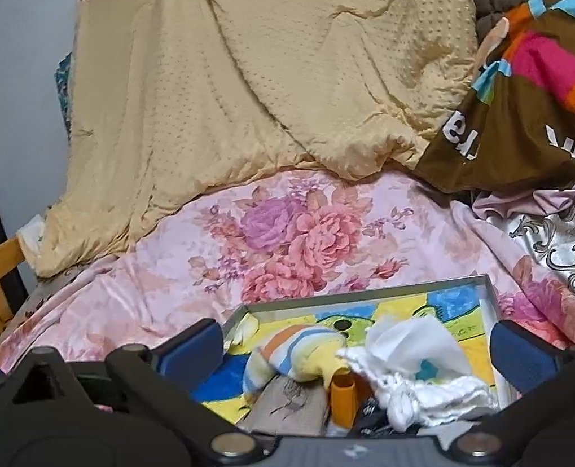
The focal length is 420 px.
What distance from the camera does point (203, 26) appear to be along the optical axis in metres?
1.065

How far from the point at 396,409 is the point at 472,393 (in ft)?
0.224

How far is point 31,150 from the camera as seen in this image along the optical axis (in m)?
1.374

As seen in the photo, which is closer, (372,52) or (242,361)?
(242,361)

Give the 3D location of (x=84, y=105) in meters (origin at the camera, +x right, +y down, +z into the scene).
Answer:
(-0.655, -0.390, 1.169)

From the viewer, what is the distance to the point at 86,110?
1166 mm

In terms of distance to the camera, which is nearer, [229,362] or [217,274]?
[229,362]

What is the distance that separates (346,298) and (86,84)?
1.106 m

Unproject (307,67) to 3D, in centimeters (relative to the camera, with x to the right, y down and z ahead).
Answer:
(4.1, -42.0, 100.8)

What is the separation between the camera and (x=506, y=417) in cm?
5.9

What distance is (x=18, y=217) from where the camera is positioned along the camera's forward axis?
145.5 centimetres

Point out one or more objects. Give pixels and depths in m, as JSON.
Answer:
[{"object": "striped sock", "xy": [290, 351], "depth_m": 0.400}, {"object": "white cloth", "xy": [413, 365], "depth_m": 0.305}]

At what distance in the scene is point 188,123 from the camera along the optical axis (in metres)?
0.987

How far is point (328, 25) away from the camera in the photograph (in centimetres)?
103.5

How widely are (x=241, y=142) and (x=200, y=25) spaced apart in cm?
43.3

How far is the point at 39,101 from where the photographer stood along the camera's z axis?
132.0 cm

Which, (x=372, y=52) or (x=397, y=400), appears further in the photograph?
(x=372, y=52)

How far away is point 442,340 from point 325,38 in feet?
3.106
